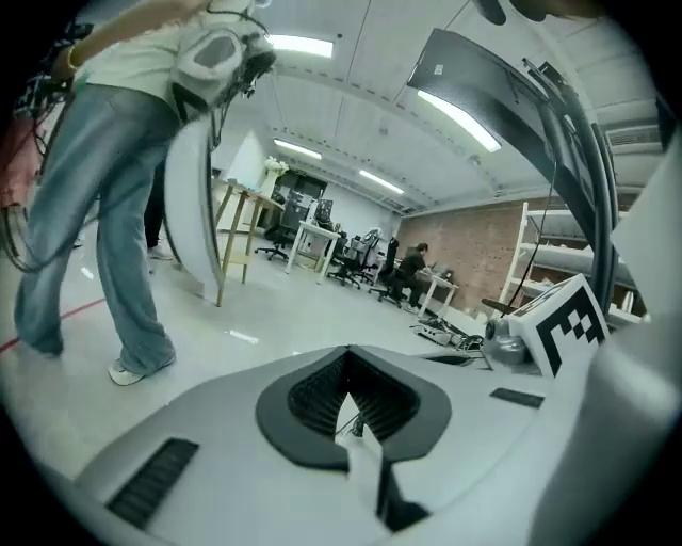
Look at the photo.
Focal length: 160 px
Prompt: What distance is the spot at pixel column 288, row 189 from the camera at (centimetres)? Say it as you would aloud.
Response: Four hundred ninety centimetres

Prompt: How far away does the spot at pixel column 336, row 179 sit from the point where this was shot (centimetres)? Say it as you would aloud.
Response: Four hundred seventy-eight centimetres

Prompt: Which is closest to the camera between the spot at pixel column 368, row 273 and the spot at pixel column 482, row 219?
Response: The spot at pixel column 482, row 219

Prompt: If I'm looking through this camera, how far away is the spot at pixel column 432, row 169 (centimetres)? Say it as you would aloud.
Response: Two hundred eighty-six centimetres

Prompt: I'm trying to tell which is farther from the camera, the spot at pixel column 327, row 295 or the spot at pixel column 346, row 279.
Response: The spot at pixel column 346, row 279

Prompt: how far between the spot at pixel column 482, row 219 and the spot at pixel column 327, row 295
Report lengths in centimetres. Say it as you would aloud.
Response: Three hundred twenty-eight centimetres

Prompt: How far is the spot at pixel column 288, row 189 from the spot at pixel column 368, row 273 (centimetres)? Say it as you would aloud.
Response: Three hundred seventy-seven centimetres

